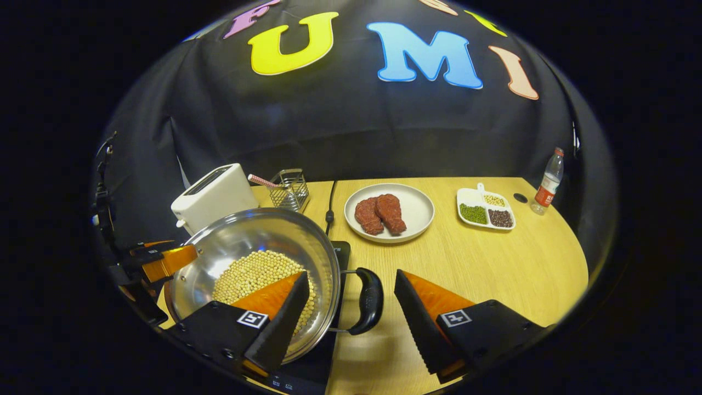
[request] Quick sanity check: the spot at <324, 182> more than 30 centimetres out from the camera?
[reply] yes
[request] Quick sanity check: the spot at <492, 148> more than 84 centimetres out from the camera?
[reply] no
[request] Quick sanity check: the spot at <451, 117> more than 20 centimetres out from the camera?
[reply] yes
